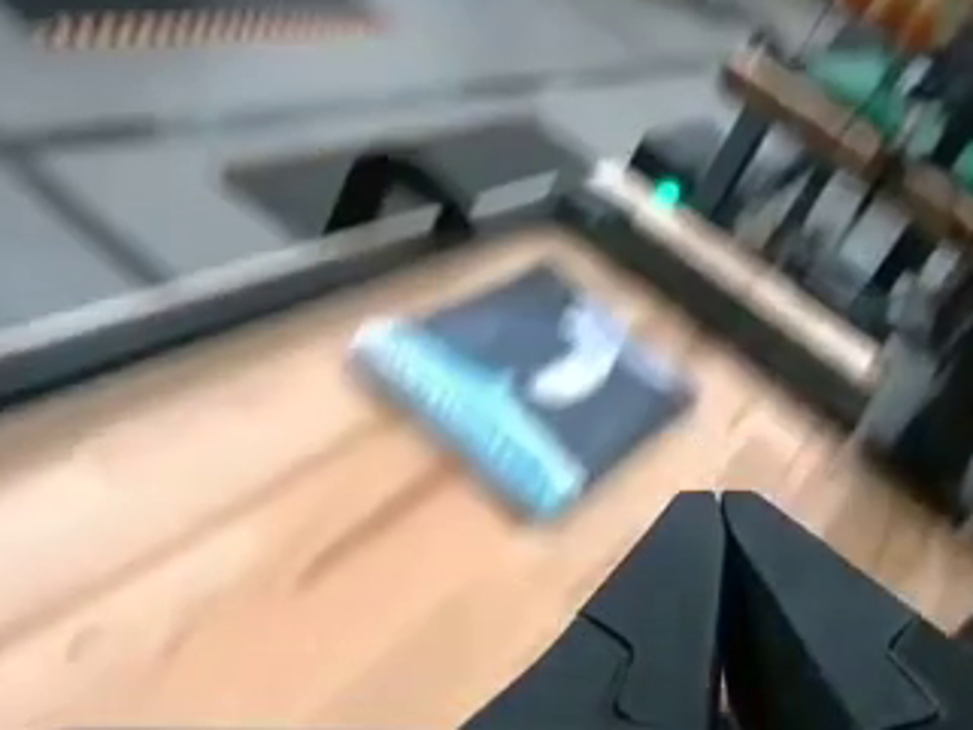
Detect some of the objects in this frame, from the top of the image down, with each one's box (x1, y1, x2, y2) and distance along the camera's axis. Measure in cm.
green bag: [806, 48, 946, 154]; 216.8 cm
black floor mat: [224, 118, 591, 239]; 244.1 cm
dark blue book: [355, 264, 694, 518]; 62.0 cm

